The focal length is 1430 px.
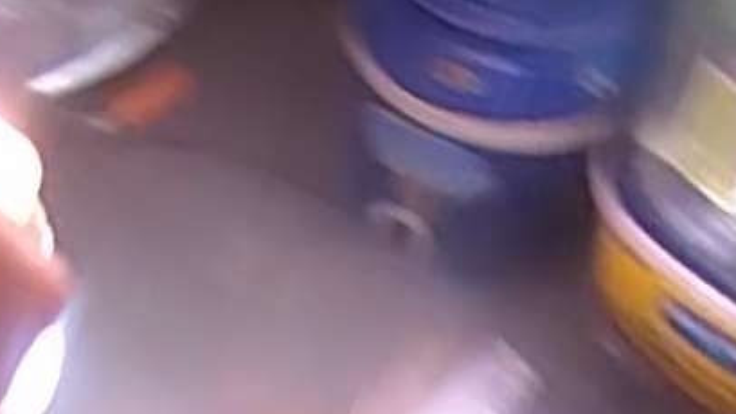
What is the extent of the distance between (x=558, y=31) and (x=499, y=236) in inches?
6.88

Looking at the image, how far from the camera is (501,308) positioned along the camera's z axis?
82.6 cm

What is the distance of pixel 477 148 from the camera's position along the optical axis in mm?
769

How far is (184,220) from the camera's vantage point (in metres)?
0.926

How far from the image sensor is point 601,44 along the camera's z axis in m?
0.739

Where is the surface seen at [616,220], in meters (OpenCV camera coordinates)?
(0.122, 0.007, 0.700)

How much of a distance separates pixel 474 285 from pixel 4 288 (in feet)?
2.059

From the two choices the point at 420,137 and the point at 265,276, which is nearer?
the point at 420,137

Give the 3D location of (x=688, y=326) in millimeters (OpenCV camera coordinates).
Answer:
(160, 60, 713)

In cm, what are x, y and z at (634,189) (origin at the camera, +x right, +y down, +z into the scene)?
(13.4, -0.9, 71.7)

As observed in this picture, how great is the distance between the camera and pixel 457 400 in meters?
0.748

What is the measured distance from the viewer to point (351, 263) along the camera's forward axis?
2.866 ft

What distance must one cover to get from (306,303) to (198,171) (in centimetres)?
14.9

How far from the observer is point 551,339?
81.0 cm

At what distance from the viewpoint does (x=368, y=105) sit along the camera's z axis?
2.644 ft

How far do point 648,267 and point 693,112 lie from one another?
90mm

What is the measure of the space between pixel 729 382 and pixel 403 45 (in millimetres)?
242

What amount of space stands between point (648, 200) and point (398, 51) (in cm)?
15.6

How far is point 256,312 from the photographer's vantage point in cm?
85.4

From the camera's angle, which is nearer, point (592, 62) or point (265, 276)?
point (592, 62)

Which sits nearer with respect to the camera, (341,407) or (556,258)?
(341,407)
